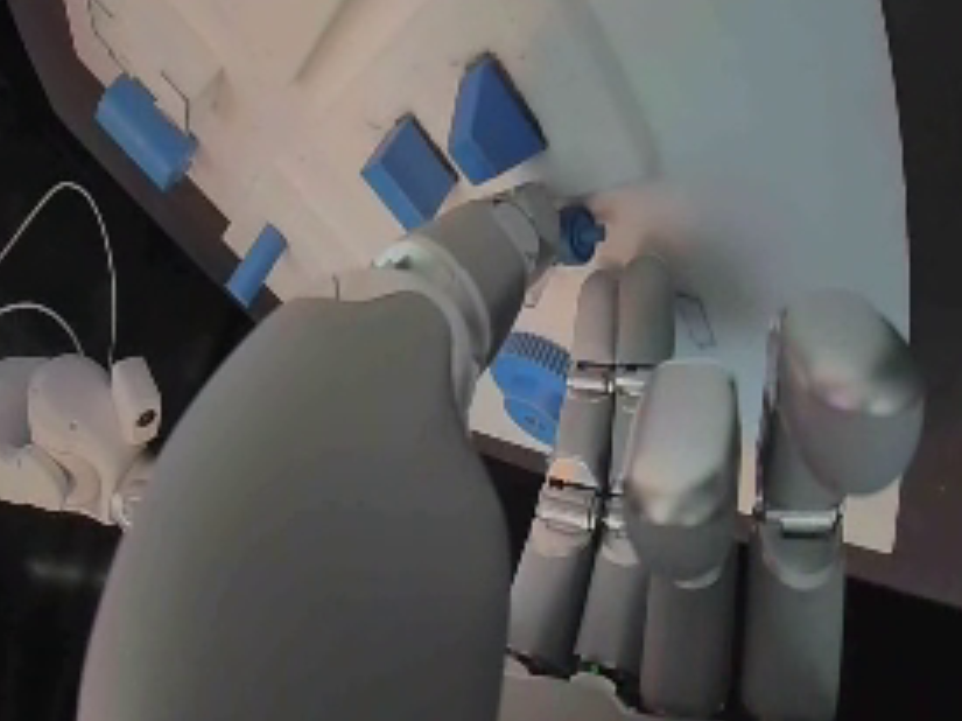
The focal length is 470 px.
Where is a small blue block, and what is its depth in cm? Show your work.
Position in the image: (494, 131)
Edge pixels: (459, 84), (511, 167)
Size in the image = sqrt((511 - 459)^2 + (167 - 84)^2) = 98 px
True size ≈ 1.9 cm
Distance from the camera = focal length * true size / size in the image = 470 * 1.9 / 98 = 9.1 cm
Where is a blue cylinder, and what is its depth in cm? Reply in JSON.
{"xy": [267, 246], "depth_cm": 23.1}
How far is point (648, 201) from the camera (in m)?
0.11
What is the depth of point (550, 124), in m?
0.10
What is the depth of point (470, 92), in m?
0.10
